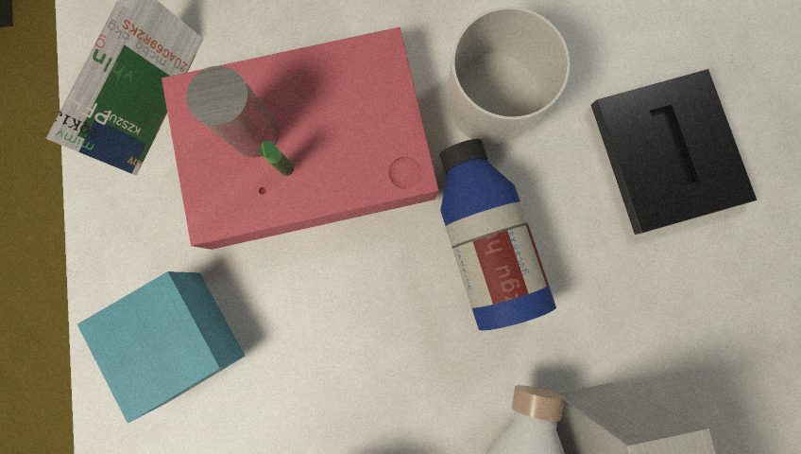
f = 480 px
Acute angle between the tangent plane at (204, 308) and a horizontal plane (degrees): 90
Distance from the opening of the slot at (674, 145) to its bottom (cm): 0.6
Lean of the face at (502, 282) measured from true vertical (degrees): 76
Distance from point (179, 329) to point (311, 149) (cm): 13.8
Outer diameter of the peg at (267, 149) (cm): 1.0
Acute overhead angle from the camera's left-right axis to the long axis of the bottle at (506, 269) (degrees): 73
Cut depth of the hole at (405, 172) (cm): 0.3
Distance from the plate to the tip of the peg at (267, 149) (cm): 4.6
